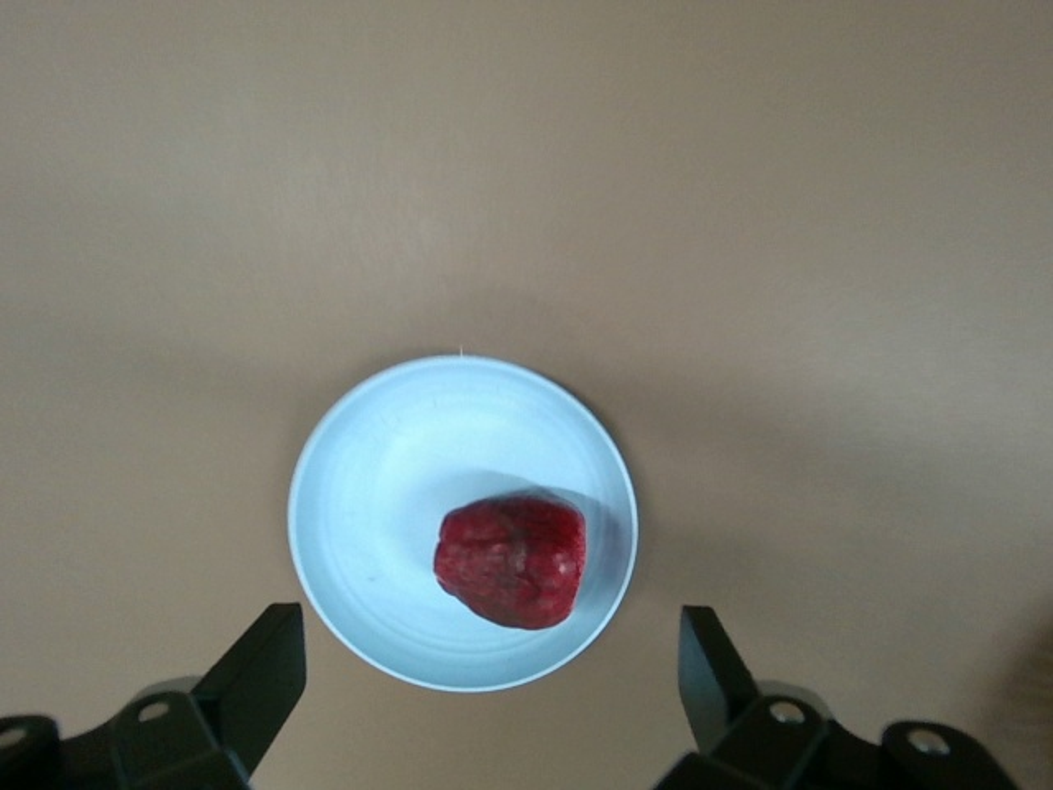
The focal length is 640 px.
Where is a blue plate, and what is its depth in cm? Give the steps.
Pixel: (436, 435)
Opposite edges: (290, 523), (637, 523)
Size in pixels = 637 - 290 = 347 px
True size ≈ 19.8 cm
Distance = focal length × true size / size in pixels = 640 × 19.8 / 347 = 36.5 cm
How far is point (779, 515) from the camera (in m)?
0.381
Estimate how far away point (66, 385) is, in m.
0.380
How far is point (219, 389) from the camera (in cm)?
37.8
